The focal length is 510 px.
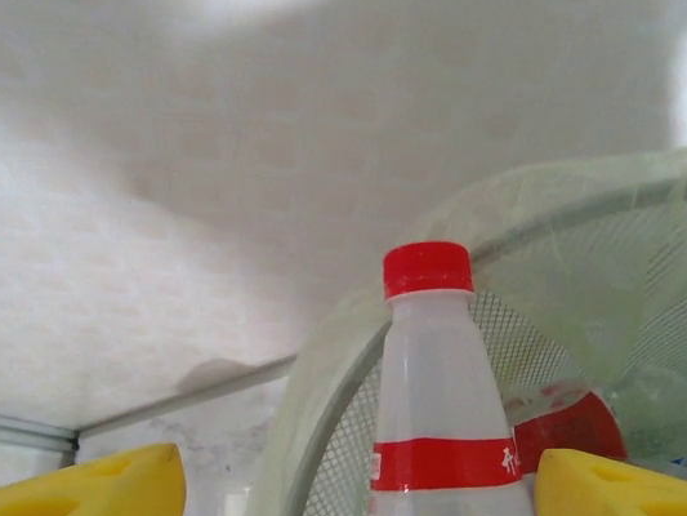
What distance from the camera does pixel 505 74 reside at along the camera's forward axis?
0.292m

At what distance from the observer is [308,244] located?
0.421 metres

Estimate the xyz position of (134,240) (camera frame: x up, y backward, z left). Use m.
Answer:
(0.013, -0.401, 0.163)

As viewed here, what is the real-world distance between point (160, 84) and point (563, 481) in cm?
28.0

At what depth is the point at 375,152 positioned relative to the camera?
0.339m

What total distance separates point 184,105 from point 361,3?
0.379ft

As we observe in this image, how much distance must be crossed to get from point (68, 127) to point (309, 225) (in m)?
0.173

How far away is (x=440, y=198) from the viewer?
0.382 metres

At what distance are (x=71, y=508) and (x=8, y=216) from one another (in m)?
0.366

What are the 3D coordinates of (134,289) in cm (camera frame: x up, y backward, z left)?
(-2.9, -46.3, 18.9)

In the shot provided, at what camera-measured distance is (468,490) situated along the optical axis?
0.438ft

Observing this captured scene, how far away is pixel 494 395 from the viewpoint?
15.0 cm

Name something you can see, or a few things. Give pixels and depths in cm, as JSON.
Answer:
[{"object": "red-capped bottle", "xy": [442, 441], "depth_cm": 13.9}]

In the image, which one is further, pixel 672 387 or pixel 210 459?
pixel 210 459

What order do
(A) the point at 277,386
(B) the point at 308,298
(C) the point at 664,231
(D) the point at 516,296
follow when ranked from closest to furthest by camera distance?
(C) the point at 664,231 < (D) the point at 516,296 < (B) the point at 308,298 < (A) the point at 277,386

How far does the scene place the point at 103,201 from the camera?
361mm

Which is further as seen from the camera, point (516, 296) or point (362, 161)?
point (362, 161)

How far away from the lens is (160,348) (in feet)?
1.890
